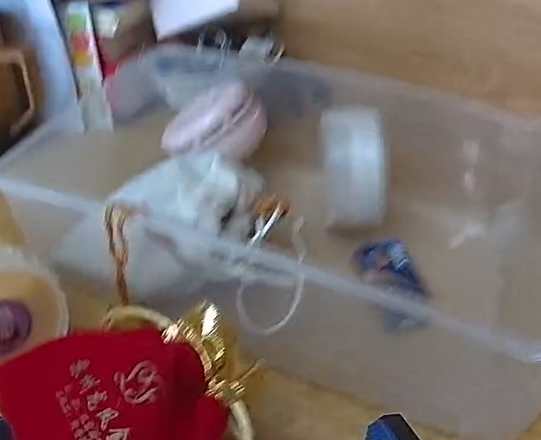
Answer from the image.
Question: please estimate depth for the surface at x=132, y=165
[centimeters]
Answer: Roughly 31.6 cm.

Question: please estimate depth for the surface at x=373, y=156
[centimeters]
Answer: Roughly 23.8 cm.

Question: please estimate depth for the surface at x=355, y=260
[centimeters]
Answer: Roughly 26.2 cm.

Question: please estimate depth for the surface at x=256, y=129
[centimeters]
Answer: Roughly 27.7 cm.

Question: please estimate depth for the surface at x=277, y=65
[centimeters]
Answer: Roughly 28.7 cm.

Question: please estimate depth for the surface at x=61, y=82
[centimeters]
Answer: Roughly 34.6 cm.

